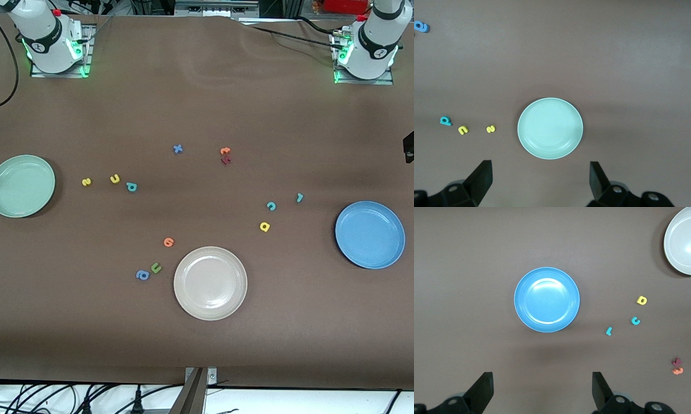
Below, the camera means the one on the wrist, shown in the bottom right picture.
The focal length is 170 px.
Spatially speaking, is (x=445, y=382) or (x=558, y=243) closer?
(x=558, y=243)

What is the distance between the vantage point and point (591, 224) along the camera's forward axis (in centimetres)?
49.7

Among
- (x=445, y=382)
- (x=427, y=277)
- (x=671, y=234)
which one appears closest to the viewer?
(x=671, y=234)

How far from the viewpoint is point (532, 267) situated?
518 mm

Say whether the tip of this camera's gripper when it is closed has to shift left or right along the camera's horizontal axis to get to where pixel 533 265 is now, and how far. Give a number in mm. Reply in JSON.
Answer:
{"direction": "left", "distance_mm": 52}

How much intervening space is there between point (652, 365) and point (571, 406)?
0.996ft

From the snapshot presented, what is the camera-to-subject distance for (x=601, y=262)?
20.11 inches

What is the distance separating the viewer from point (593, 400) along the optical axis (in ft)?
1.857

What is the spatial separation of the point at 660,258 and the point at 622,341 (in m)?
0.280

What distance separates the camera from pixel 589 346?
54.4cm

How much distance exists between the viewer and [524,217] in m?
0.499

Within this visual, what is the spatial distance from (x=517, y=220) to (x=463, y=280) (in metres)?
0.249

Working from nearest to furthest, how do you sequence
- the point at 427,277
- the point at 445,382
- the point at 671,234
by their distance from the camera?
the point at 671,234 → the point at 427,277 → the point at 445,382

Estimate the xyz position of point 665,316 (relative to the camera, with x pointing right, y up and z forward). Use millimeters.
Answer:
(352, -14, 526)

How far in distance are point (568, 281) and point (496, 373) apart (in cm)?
38.7

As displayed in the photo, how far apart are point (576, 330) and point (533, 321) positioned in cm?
14.3

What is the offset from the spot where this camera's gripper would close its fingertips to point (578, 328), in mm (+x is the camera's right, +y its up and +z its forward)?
(91, 9, 373)

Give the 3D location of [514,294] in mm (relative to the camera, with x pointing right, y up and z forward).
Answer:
(-125, 57, 530)

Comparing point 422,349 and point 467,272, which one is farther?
point 422,349

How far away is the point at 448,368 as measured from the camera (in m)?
0.566

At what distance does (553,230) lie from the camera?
0.502 metres

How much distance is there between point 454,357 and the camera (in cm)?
56.0

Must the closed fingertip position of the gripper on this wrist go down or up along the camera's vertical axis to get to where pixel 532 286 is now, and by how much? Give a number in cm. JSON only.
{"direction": "up", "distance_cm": 14.2}

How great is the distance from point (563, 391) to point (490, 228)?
22.65 inches

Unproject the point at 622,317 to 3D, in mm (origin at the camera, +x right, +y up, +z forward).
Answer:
(216, -18, 530)

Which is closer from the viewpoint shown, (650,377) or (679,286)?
(679,286)

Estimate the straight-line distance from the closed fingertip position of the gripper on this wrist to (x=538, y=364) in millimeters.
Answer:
409
